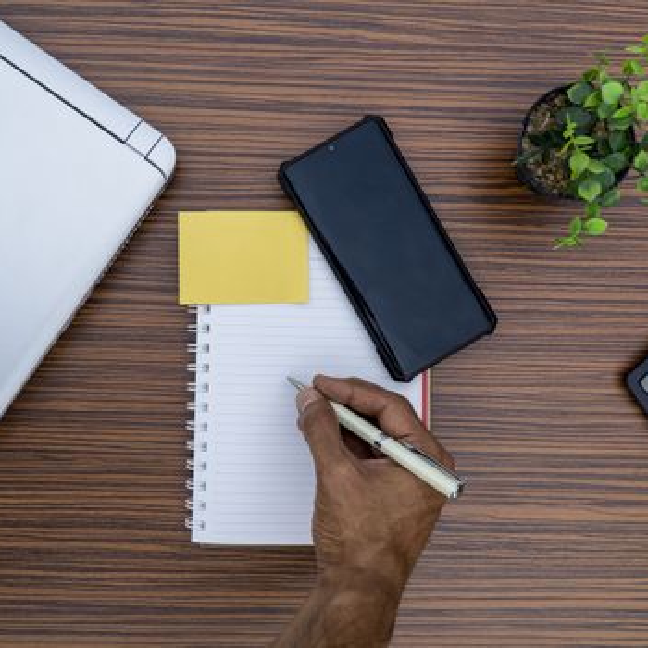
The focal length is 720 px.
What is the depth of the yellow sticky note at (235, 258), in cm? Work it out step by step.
Edge pixels: (177, 258), (308, 258)
Actual size across the view ≈ 11.5 cm
Apparent size = 308 − 177 = 131 px
Distance = focal length × actual size / apparent size = 720 × 11.5 / 131 = 63.2 cm
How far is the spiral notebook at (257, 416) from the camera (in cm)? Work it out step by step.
Edge pixels: (310, 242), (310, 543)
Actual size across the view ≈ 26.7 cm
Apparent size = 543 − 242 = 301 px
Distance = focal length × actual size / apparent size = 720 × 26.7 / 301 = 63.9 cm
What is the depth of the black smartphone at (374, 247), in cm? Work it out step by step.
Edge pixels: (325, 139), (448, 357)
Actual size across the view ≈ 21.6 cm
Apparent size = √((448 − 325)² + (357 − 139)²) = 250 px
Distance = focal length × actual size / apparent size = 720 × 21.6 / 250 = 62.2 cm
